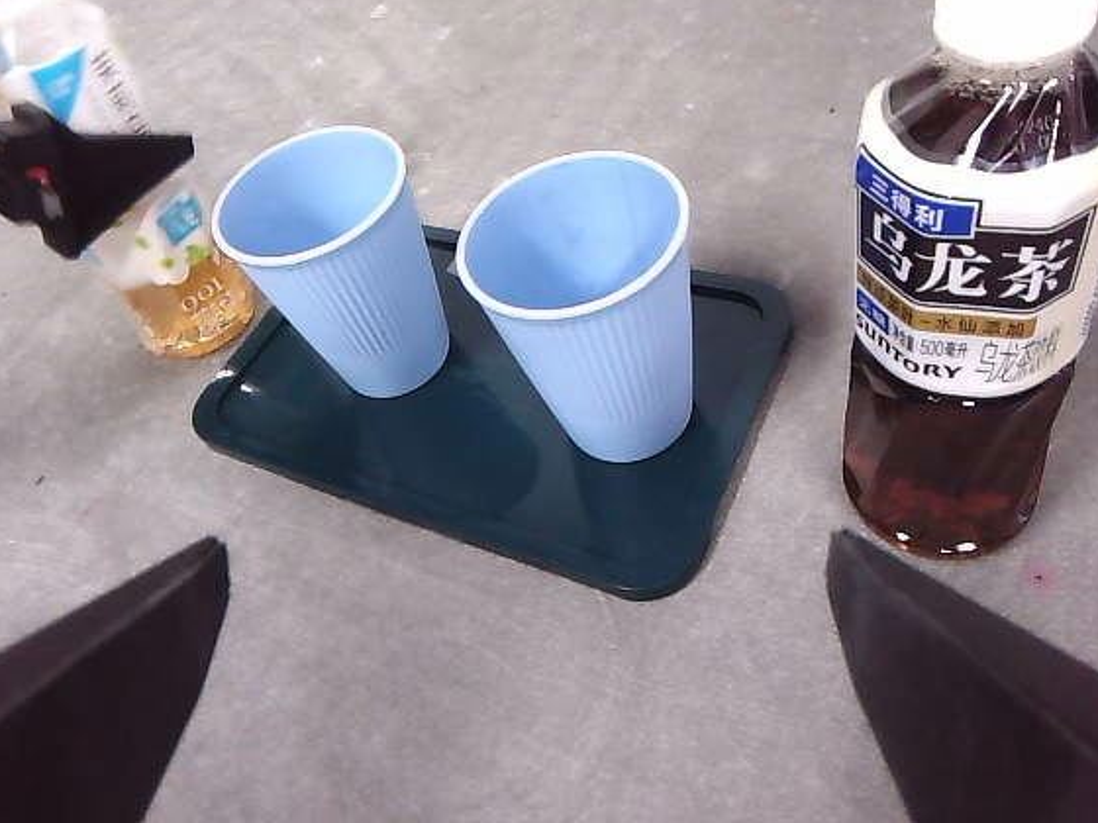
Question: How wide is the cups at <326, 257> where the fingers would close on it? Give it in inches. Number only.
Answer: 2.8

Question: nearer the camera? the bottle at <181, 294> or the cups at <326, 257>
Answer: cups

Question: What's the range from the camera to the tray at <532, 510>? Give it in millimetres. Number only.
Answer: 358

